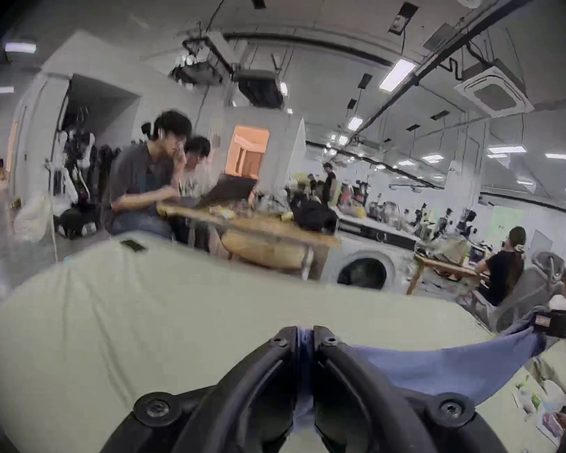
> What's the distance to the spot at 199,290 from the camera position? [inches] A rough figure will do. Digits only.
24
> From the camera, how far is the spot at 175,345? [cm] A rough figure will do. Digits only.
36
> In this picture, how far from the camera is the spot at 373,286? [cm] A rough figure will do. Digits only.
124
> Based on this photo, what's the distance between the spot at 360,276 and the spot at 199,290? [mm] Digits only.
1014
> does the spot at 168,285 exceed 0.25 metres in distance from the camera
yes
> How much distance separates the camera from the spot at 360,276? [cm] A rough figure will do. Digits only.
123
